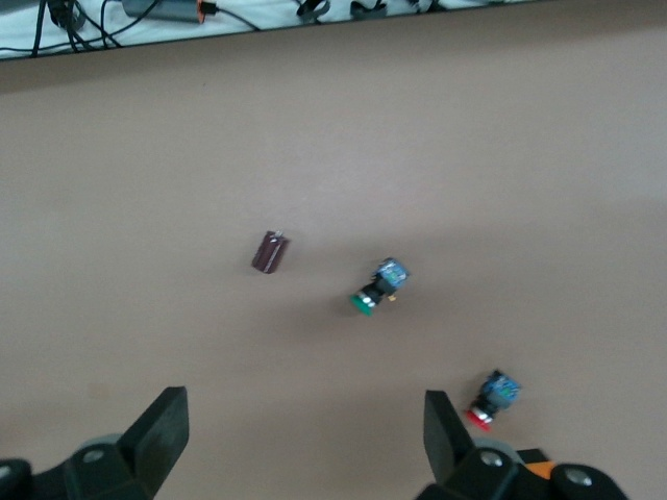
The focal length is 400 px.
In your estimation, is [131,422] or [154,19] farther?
[131,422]

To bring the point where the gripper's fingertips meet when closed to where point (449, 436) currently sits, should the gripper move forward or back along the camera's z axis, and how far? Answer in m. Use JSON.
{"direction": "back", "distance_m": 0.048}

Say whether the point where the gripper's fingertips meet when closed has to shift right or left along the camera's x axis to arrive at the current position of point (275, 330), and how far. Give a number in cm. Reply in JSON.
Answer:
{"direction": "left", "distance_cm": 7.3}

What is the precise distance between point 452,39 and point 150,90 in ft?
1.318

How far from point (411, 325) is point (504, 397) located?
0.155 meters

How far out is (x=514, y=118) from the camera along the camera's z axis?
529 mm

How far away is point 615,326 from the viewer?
556mm

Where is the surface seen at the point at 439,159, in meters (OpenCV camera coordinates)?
(0.137, -0.122, 0.535)

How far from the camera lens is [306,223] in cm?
54.4

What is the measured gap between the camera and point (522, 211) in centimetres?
54.1

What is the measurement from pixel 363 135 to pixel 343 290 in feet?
0.683

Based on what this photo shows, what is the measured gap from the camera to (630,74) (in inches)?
20.60

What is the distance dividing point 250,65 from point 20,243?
399 mm

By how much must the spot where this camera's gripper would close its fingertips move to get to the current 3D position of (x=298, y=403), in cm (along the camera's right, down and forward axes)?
(-4.2, 15.5, 40.6)

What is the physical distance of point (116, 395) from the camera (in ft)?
1.870

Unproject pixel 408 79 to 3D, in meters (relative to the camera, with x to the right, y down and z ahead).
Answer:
(0.094, -0.225, 0.525)

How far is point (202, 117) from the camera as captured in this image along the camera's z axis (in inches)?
20.93

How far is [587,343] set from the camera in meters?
0.558

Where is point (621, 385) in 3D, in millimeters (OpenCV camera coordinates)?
(403, 190, 564)

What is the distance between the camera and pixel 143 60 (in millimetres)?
525

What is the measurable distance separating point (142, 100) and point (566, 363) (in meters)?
0.682

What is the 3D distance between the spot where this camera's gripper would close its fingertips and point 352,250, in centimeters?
39.0

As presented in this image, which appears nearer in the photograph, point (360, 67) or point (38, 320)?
point (360, 67)

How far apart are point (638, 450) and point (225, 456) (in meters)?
0.592
